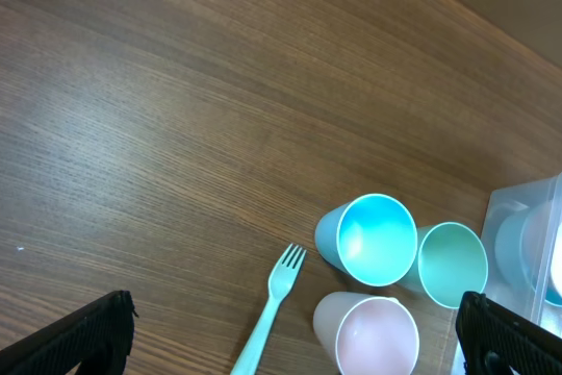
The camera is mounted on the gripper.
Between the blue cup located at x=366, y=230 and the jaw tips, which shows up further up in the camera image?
In the camera image, the blue cup located at x=366, y=230 appears further up.

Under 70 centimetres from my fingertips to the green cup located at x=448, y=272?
Yes.

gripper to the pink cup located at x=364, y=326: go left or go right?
For the pink cup located at x=364, y=326, it's right.

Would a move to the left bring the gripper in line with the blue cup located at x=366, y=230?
No.

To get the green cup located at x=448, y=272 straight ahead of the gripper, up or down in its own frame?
Go down.

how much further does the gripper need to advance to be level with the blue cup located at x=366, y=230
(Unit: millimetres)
Roughly 226 millimetres ahead of the tips.

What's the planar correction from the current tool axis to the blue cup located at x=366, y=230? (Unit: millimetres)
You'd move 72 millimetres to the right and 122 millimetres down.

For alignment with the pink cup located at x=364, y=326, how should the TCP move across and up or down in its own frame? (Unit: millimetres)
The sideways and vertical offset from the gripper's axis to the pink cup located at x=364, y=326 is 59 millimetres to the right and 164 millimetres down.

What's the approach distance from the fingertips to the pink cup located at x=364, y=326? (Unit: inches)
About 5.5 inches along the axis.

